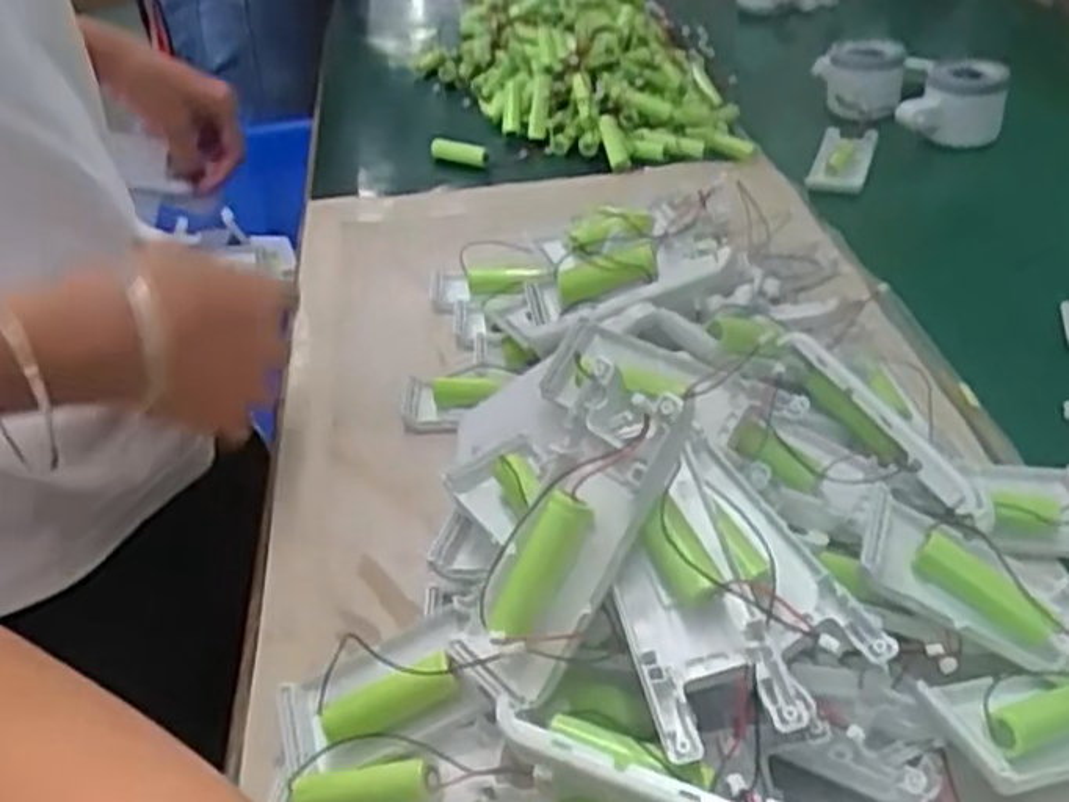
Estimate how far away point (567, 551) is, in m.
0.312
